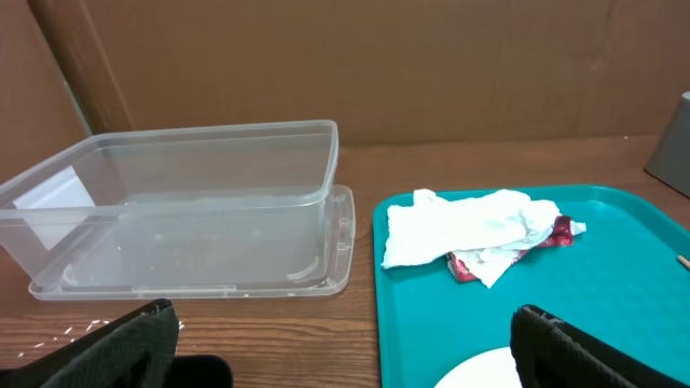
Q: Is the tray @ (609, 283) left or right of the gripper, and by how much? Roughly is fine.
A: Something like 23 centimetres right.
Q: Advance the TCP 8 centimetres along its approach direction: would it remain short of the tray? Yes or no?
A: yes
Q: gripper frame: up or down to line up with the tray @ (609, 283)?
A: Move the gripper down.
